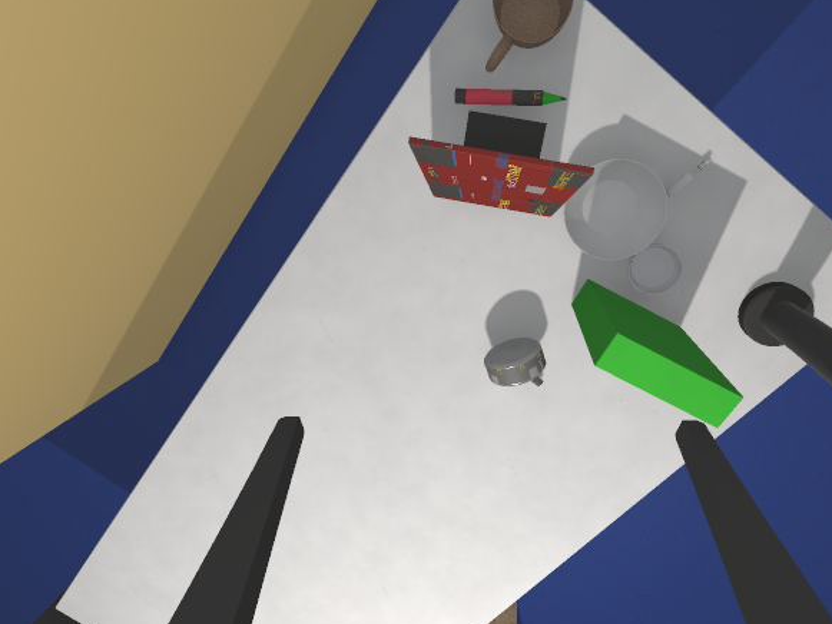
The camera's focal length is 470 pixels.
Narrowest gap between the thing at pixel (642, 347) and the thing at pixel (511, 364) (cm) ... 6.5cm
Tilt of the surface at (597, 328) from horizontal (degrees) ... 90 degrees
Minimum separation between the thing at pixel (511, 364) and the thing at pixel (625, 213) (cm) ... 14.3cm
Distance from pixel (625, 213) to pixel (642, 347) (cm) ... 22.0cm
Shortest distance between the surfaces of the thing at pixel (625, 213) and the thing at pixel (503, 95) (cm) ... 9.0cm
